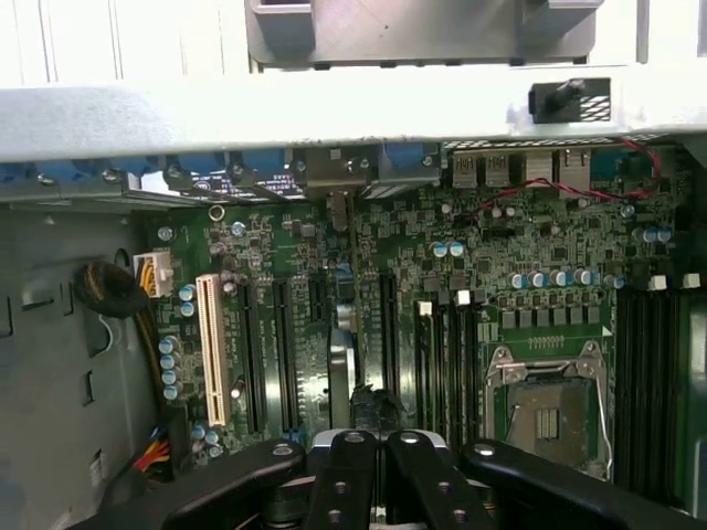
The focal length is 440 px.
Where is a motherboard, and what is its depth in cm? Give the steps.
Location: (447, 308)
Edges: (157, 319), (617, 312)
Size in the image = √((617 − 157)² + (319 − 312)²) = 460 px
True size ≈ 27.5 cm
Distance from the camera = focal length × true size / size in the image = 440 × 27.5 / 460 = 26.3 cm
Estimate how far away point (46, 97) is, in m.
0.095
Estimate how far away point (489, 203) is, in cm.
24.8
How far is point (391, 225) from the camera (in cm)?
25.2
